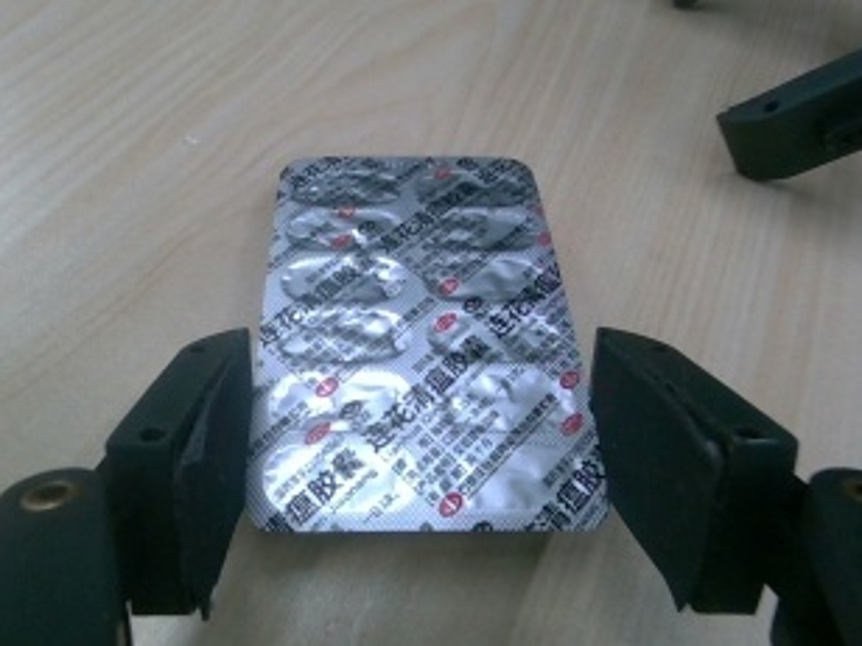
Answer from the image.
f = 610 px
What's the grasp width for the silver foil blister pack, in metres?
0.051

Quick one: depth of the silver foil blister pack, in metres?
0.092

